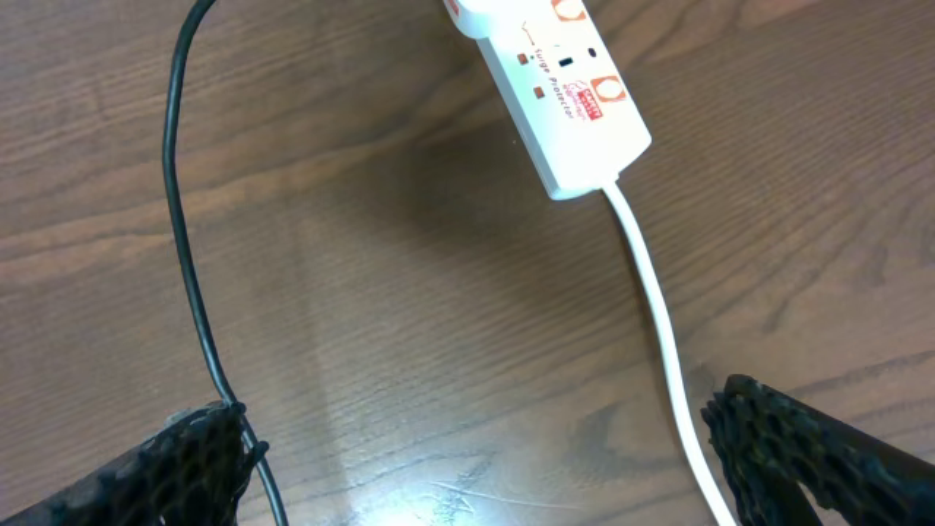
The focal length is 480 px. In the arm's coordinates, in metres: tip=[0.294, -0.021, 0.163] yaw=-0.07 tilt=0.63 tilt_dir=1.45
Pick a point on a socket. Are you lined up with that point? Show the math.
Socket: at (563, 95)
Going straight down, the gripper lands at: (452, 386)
Error right in the picture ≈ 0.060 m
Error up in the picture ≈ 0.159 m
Picture right, in the arm's axes = (cos(yaw), sin(yaw)) = (cos(-0.07), sin(-0.07)) = (0.998, -0.070)
Picture up, in the arm's axes = (-sin(yaw), cos(yaw)) = (0.070, 0.998)
Move = error right * picture right + error up * picture up = 0.060 * (0.998, -0.070) + 0.159 * (0.070, 0.998) = (0.071, 0.154) m
Target = tip + move = (0.294, -0.021) + (0.071, 0.154) = (0.365, 0.133) m
Length of the move = sqrt(0.071^2 + 0.154^2) = 0.170 m
Lined up (within 0.02 m)? 0.170 >= 0.02, so no
